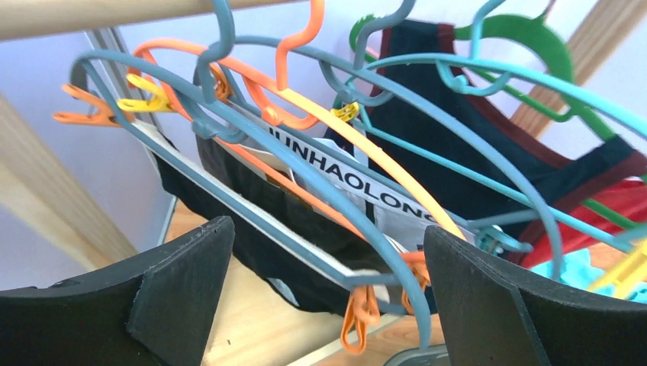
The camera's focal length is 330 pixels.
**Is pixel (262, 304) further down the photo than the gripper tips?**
yes

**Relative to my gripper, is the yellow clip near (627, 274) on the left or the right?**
right

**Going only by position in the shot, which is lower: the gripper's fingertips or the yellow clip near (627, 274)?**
the yellow clip near (627, 274)

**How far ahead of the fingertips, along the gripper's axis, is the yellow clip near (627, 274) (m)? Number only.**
0.009

